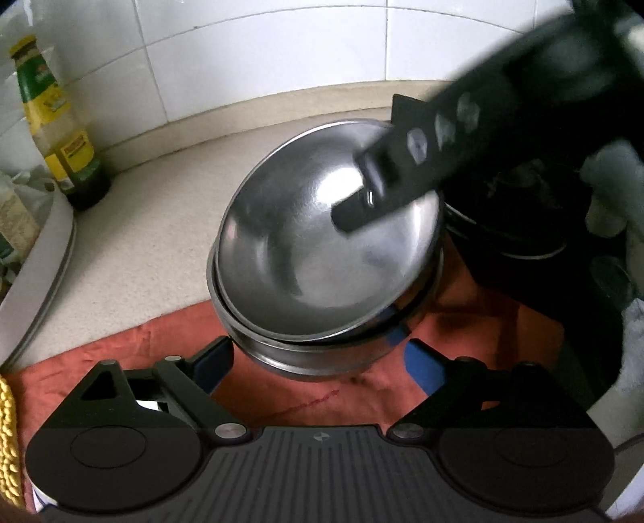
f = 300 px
So how far away from us is the spot at x=257, y=198 in this picture? Tell me briefly. Answer: Depth: 15.3 cm.
Between the spot at x=104, y=316 and the spot at x=356, y=22, which is further from where the shot was taken? Answer in a sentence. Answer: The spot at x=356, y=22 is the farther one.
Please tell me the depth of the spot at x=455, y=260 as seen from the camera. Answer in a sentence. Answer: Its depth is about 18.0 cm.
Estimate depth: the spot at x=562, y=250. Answer in a sentence. Answer: I'd say 21.8 cm.
how far away is the spot at x=87, y=122 from the camera in this shot
Tell me briefly. Answer: 28.5 cm, roughly.
